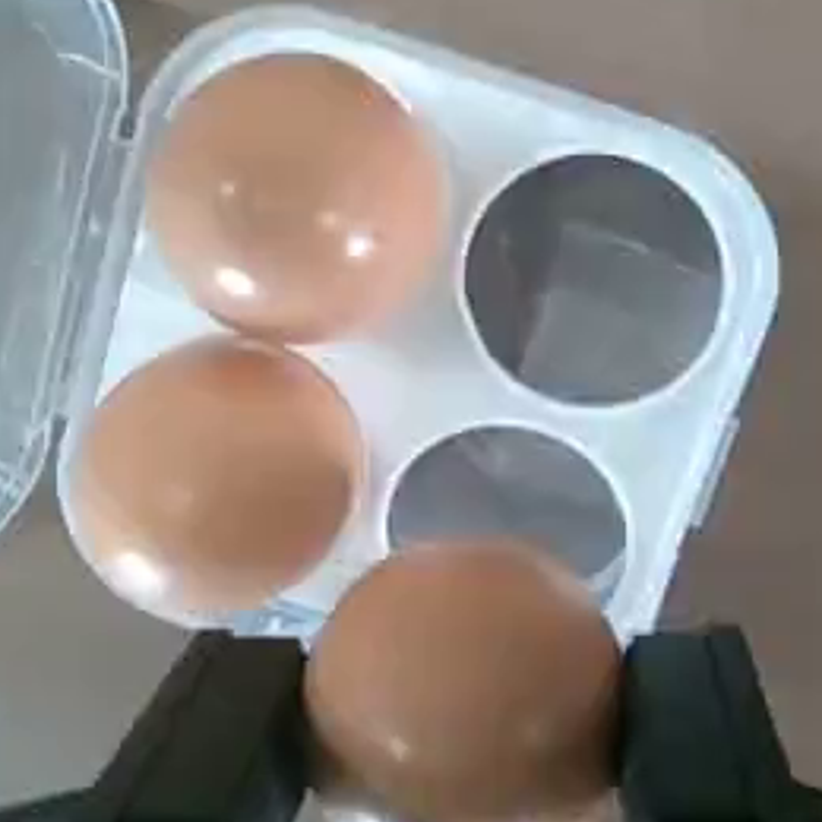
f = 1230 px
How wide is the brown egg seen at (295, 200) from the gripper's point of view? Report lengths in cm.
4.2
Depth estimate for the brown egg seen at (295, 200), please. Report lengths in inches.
6.6
